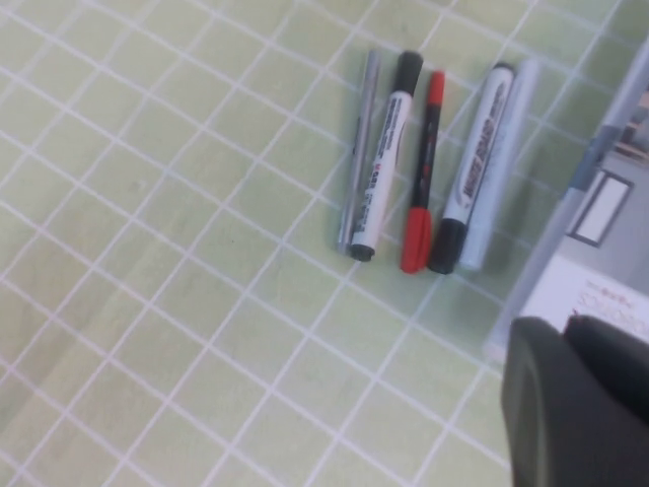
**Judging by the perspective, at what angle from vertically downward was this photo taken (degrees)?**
approx. 20 degrees

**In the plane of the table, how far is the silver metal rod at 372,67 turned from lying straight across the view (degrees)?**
approx. 81 degrees

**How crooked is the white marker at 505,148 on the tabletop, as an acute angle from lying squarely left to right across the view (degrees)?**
approx. 71 degrees

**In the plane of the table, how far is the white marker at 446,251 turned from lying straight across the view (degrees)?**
approx. 71 degrees

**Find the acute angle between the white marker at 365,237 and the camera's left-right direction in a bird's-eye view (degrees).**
approx. 75 degrees

